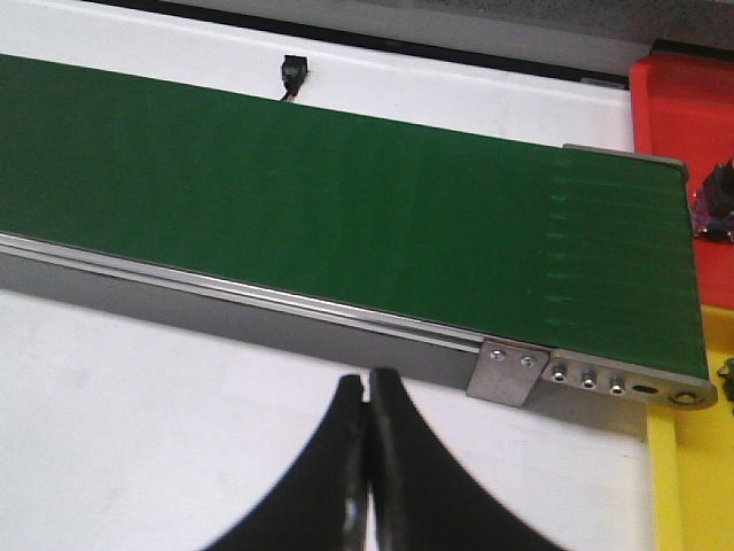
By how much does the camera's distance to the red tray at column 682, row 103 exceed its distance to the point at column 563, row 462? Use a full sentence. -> With the point at column 563, row 462 set to zero depth, the red tray at column 682, row 103 sits at 17.6 cm.
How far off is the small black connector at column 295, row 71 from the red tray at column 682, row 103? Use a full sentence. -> The 3D distance between the red tray at column 682, row 103 and the small black connector at column 295, row 71 comes to 34.0 cm.
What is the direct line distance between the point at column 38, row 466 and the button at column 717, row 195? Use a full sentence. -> The direct distance between the point at column 38, row 466 and the button at column 717, row 195 works out to 45.8 cm.
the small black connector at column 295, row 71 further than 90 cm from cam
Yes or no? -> No
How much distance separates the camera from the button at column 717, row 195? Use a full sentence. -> The z-distance from the camera to the button at column 717, row 195 is 39.0 cm.
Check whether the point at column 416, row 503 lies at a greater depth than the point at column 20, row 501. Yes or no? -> No
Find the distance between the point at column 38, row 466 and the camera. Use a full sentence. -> Looking through the camera, the point at column 38, row 466 is about 31.7 cm away.
